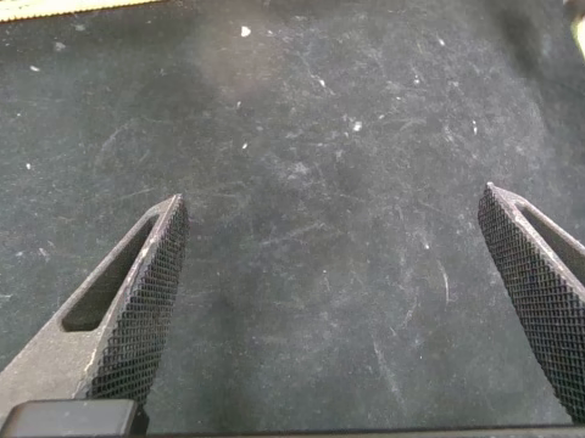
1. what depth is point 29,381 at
Close to 2.5 in.
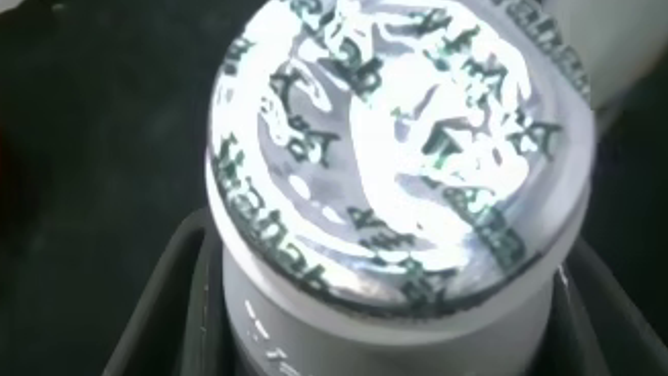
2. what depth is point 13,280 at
Close to 9.6 in.
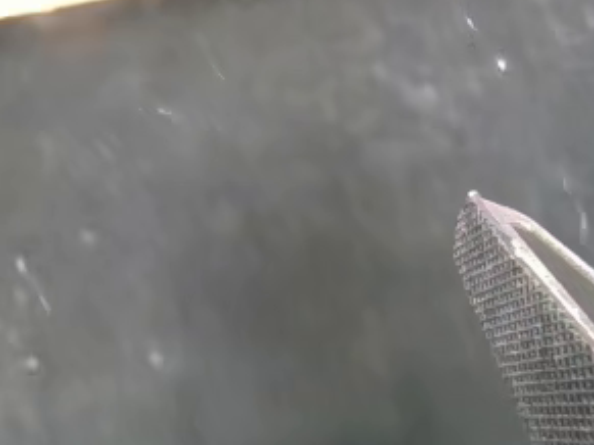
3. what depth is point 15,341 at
Close to 13.2 in.
